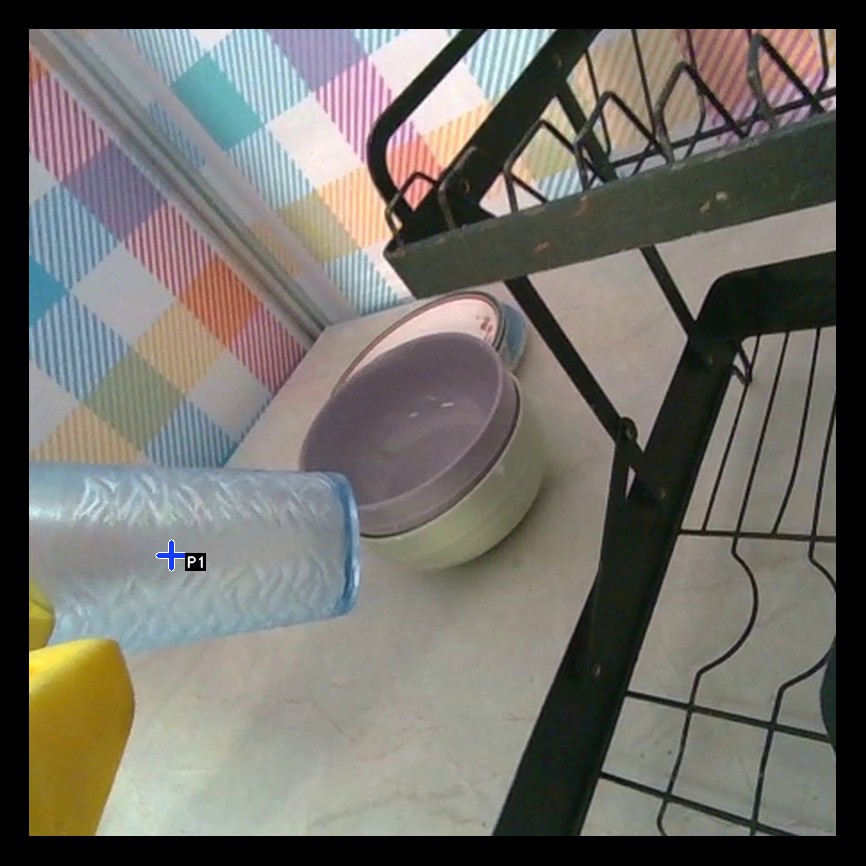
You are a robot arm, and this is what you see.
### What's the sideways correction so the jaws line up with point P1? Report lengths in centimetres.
left 11.8

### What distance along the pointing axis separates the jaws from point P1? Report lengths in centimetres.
15.2

